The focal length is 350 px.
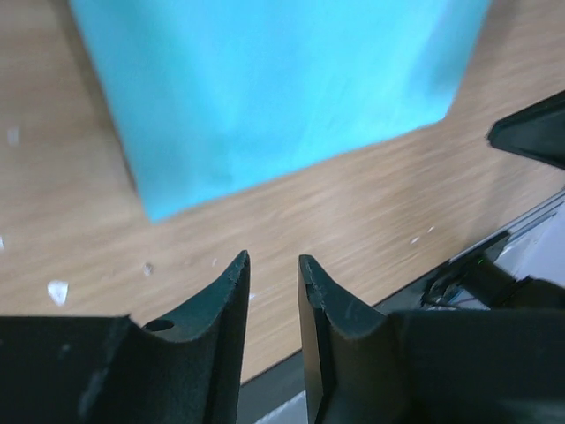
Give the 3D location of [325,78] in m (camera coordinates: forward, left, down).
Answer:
(0.185, -0.022, -0.073)

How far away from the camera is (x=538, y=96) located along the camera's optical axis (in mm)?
363

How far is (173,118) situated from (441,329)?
0.14 metres

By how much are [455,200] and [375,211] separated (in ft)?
0.47

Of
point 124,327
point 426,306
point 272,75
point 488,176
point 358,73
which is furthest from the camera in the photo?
point 426,306

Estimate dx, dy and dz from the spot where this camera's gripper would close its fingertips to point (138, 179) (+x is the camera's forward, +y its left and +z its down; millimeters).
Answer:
(9, 63, -34)

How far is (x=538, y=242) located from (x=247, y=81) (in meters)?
0.82

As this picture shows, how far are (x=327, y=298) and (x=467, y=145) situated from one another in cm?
31.1

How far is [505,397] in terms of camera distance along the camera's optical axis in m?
0.03

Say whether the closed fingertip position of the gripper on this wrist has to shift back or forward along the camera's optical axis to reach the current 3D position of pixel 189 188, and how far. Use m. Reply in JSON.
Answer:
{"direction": "forward", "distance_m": 0.025}

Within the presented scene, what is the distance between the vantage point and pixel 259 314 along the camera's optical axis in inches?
12.03

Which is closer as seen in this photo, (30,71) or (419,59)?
(30,71)

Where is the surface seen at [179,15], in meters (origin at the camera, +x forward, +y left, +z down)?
(0.132, 0.040, -0.076)

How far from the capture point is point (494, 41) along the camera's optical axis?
0.27 m

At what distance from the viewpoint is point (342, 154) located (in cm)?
24.5

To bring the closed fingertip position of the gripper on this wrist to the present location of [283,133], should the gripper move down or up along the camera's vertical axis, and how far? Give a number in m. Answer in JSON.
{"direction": "up", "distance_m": 0.062}

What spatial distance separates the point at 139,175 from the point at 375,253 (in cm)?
26.6

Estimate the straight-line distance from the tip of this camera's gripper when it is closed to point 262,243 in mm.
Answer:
104

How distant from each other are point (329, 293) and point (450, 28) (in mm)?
206

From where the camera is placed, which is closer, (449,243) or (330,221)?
(330,221)

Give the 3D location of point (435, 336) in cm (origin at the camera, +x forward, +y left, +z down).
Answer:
(3.3, -1.4, 1.2)

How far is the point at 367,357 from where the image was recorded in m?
0.05

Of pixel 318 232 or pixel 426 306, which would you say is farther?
pixel 426 306

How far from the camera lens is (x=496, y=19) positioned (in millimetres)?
253

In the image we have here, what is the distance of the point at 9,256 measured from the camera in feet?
0.52

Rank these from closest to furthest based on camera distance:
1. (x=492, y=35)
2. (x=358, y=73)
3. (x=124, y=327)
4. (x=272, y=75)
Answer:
(x=124, y=327) < (x=272, y=75) < (x=358, y=73) < (x=492, y=35)

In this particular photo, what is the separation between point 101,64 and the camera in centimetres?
12.9
